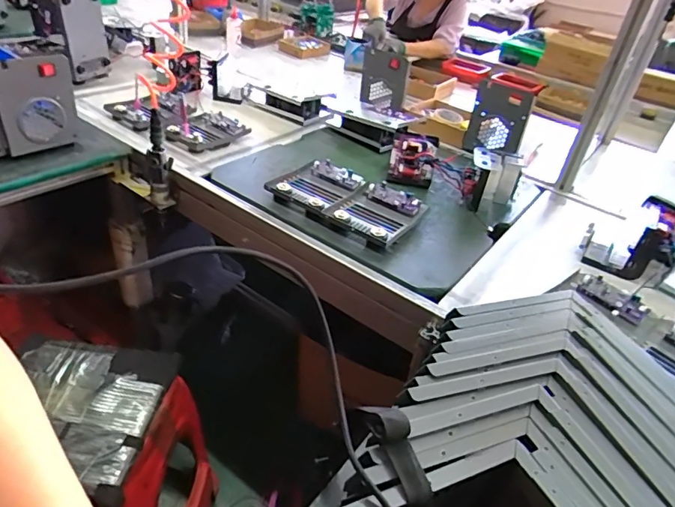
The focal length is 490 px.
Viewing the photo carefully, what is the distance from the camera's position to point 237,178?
1.04 m

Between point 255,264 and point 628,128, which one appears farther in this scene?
point 628,128

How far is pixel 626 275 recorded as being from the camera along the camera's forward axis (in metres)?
0.94

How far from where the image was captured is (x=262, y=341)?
1705 mm

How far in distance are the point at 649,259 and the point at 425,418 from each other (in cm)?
73.3

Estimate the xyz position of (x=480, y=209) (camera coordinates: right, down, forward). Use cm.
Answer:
(31.0, -9.5, 105.7)

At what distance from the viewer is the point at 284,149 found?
1.21 m

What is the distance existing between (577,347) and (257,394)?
1.43 m

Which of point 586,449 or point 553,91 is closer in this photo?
point 586,449

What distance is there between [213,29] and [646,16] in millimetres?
1600

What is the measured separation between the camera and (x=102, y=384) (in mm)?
894

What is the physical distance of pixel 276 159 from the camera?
1147 mm

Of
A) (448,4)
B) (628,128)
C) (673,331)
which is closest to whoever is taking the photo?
(673,331)

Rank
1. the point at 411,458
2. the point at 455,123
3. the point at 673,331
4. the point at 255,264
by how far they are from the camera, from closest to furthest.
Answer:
the point at 411,458 < the point at 673,331 < the point at 455,123 < the point at 255,264

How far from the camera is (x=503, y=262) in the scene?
0.95 meters

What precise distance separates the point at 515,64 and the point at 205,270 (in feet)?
5.72

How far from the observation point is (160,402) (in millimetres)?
884

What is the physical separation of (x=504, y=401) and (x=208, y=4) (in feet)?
6.98

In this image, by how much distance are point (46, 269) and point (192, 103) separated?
67.8cm

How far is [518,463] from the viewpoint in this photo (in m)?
0.42

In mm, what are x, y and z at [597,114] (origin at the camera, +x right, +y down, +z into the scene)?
(602, -322, 1130)

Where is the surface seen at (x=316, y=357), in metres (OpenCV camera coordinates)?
(-0.049, 0.244, 1.148)

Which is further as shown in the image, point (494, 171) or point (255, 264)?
point (255, 264)
